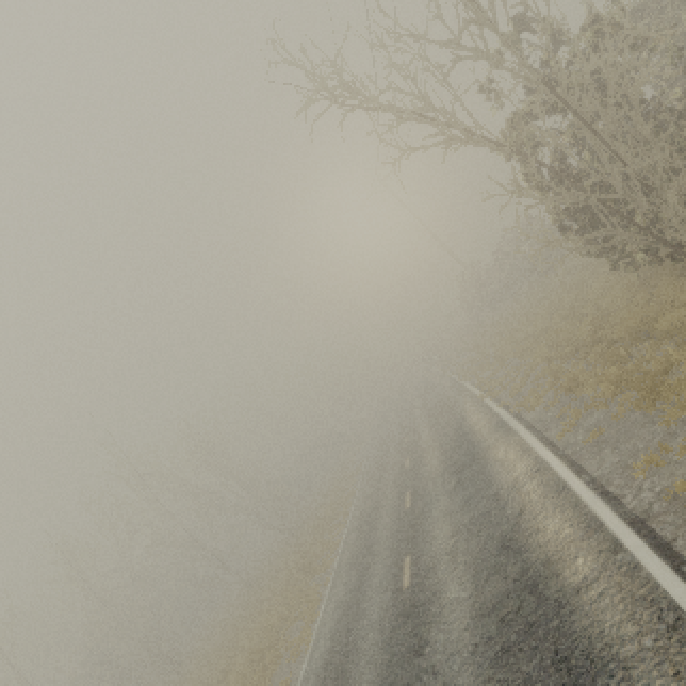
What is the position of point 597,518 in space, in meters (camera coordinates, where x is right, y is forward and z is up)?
(3.28, 8.48, -2.29)

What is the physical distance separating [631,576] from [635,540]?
661 mm

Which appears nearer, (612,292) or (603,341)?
(603,341)

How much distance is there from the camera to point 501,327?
1237 inches

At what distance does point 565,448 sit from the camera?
12165 mm

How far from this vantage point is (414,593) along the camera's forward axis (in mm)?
11828

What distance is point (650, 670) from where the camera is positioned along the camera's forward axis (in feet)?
17.4

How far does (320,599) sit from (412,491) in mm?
4260

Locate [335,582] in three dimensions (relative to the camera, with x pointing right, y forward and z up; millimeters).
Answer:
(-209, 19136, -7091)

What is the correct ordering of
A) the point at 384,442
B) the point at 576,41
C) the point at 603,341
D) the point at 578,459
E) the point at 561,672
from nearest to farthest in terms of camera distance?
the point at 561,672, the point at 578,459, the point at 576,41, the point at 603,341, the point at 384,442

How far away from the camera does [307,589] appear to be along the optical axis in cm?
2263

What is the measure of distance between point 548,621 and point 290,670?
11.0 metres

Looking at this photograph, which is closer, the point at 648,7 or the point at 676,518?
the point at 676,518

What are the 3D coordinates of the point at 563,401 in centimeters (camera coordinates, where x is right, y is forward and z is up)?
(487, 1495, -138)

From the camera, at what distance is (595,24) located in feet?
43.7

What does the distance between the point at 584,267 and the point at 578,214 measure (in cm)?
1153

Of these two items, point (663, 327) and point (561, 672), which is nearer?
point (561, 672)

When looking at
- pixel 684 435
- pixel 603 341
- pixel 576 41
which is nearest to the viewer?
pixel 684 435

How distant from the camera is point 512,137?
1458 centimetres

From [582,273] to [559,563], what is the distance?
17.3 metres
